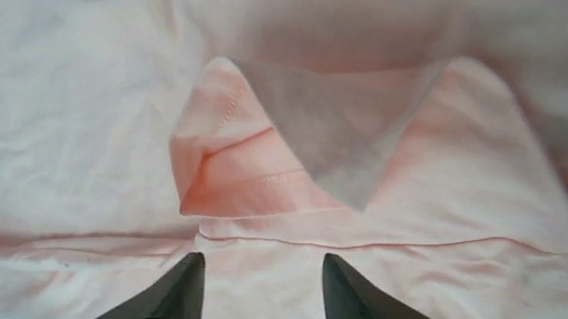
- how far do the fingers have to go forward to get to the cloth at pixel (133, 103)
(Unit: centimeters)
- approx. 16.3 cm
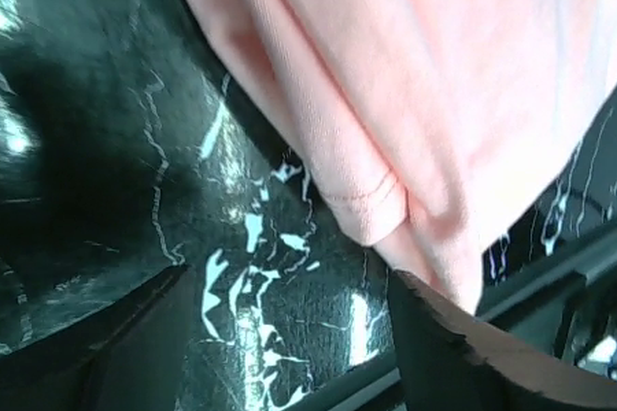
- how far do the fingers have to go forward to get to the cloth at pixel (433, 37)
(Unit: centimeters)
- approx. 6.6 cm
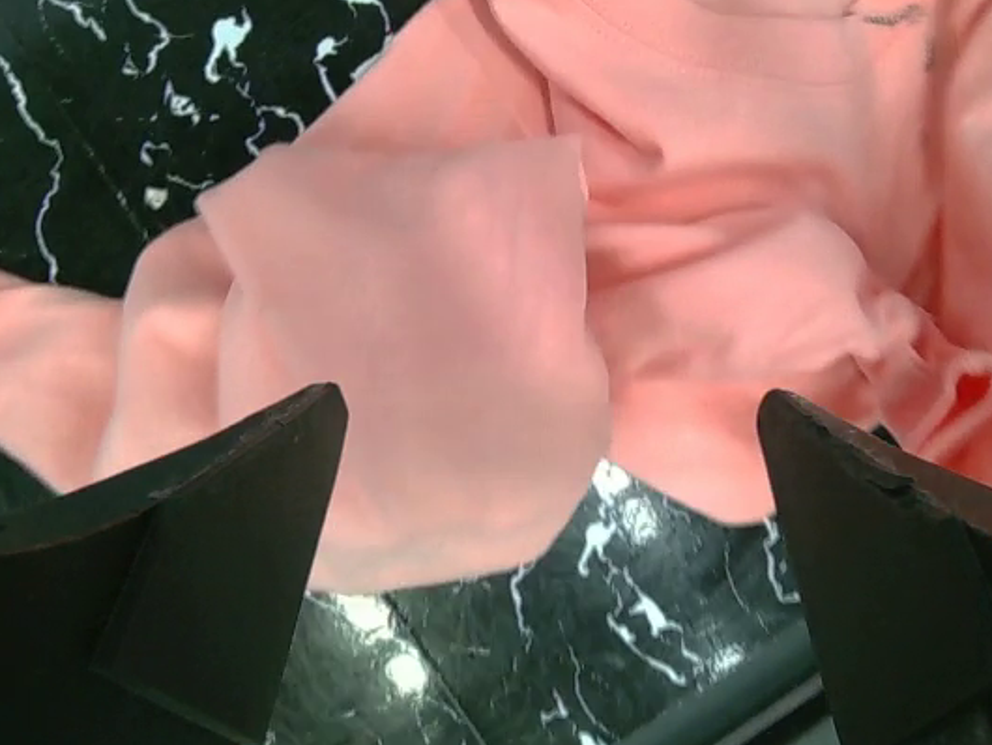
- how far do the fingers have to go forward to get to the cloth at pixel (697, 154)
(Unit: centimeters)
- approx. 9.8 cm
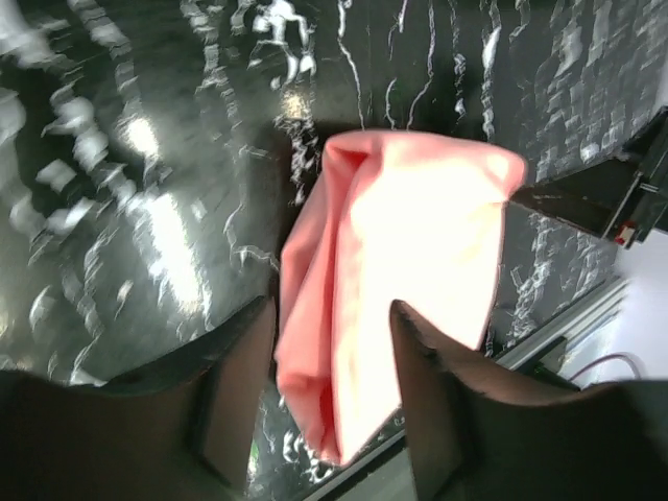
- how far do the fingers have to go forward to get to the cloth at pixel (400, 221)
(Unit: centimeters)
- approx. 11.1 cm
